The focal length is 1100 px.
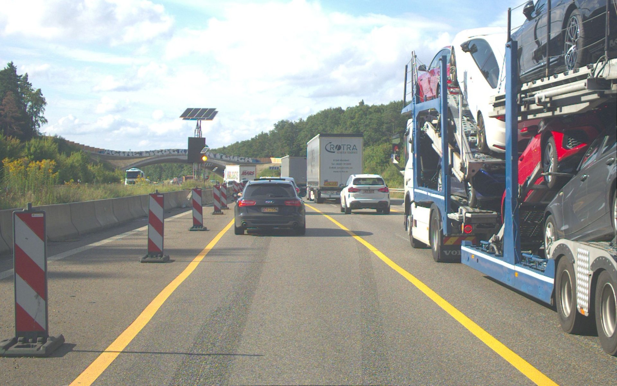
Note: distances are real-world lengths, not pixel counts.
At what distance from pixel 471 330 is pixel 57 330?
13.6 feet

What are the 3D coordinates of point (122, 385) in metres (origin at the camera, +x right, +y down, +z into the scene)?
(-1.35, 1.43, 8.08)

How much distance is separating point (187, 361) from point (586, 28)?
543cm

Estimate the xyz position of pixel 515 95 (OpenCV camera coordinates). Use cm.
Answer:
(266, -118, 1399)

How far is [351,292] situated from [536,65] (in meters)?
3.86

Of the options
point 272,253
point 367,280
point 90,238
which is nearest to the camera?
point 367,280

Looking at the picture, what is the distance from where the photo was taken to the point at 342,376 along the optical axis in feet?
28.2

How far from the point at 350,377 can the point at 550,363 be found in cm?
184

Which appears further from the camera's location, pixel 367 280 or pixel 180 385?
pixel 367 280

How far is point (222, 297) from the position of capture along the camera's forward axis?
13865 mm

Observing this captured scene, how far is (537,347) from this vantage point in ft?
33.1

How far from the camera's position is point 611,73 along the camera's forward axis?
9.89 m

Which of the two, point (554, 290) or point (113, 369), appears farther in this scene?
point (554, 290)

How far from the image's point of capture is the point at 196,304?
1317cm

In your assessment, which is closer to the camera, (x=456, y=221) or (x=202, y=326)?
(x=202, y=326)

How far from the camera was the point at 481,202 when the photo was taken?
18.6m

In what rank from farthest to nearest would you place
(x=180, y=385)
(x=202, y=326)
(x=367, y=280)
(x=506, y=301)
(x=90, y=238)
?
(x=90, y=238), (x=367, y=280), (x=506, y=301), (x=202, y=326), (x=180, y=385)

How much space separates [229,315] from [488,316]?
2897mm

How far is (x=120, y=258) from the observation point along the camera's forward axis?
2011cm

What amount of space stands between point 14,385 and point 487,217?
10398 mm

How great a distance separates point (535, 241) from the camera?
12697 mm

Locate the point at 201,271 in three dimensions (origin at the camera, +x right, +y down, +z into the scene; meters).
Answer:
(-1.66, 1.30, 17.46)

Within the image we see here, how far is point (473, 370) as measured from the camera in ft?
29.1
